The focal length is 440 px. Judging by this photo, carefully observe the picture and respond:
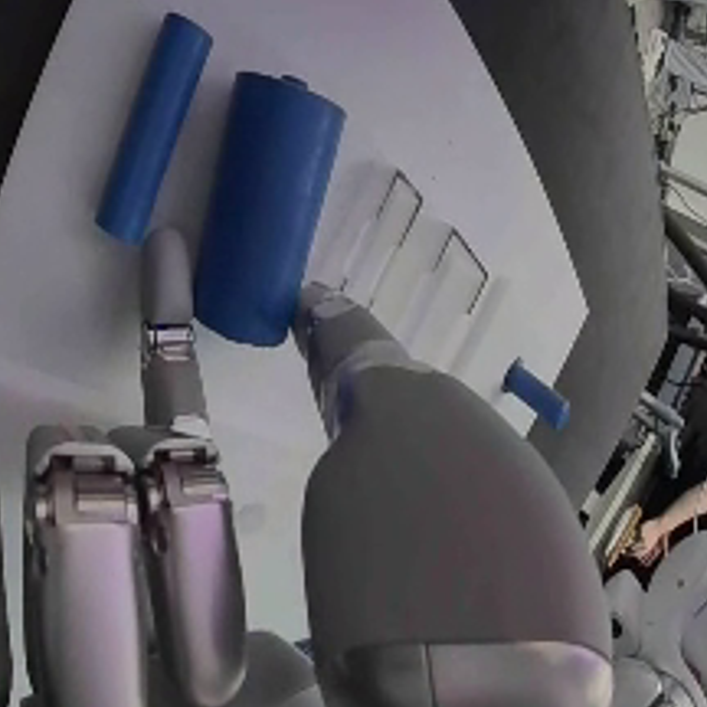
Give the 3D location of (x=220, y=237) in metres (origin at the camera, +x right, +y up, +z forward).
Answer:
(-0.036, 0.026, 0.115)

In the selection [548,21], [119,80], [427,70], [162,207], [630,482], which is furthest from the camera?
[630,482]

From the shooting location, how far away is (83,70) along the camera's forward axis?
91 millimetres

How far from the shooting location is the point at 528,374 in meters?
0.279

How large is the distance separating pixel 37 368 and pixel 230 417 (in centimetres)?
7.6

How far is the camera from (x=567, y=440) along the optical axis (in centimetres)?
48.5

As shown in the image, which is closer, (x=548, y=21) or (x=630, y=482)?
(x=548, y=21)

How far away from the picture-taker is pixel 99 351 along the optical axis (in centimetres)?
12.1

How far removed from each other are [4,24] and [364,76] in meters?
0.117

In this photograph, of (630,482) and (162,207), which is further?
(630,482)

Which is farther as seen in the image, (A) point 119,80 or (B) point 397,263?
(B) point 397,263

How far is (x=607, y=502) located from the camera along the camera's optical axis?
4.549 ft

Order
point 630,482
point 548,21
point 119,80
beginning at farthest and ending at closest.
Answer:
1. point 630,482
2. point 548,21
3. point 119,80

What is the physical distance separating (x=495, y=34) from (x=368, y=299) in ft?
0.408

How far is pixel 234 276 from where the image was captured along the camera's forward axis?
116mm

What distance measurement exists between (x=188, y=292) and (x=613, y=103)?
32.9 centimetres

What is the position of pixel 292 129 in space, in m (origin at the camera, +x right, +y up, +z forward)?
(-0.014, 0.048, 0.110)

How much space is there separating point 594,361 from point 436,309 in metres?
0.334

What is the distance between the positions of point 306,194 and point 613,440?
2.359 feet

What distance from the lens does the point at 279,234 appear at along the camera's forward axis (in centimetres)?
11.6

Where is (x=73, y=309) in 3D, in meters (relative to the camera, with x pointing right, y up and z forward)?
(-0.082, 0.012, 0.112)

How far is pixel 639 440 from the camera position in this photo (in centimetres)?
159.4

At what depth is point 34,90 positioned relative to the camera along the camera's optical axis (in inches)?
3.46
